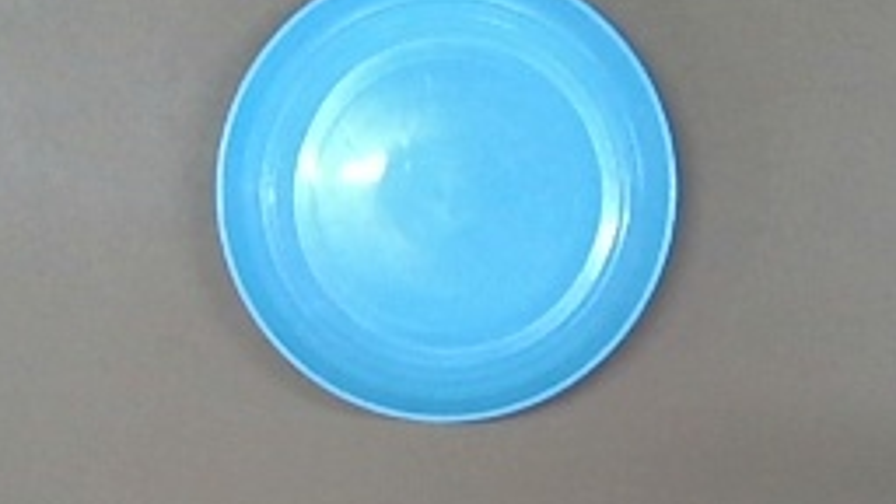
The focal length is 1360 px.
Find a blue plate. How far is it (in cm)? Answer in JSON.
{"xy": [449, 169], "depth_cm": 61.1}
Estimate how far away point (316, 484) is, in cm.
63.4
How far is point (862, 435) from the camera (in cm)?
62.4
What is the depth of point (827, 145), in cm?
60.9
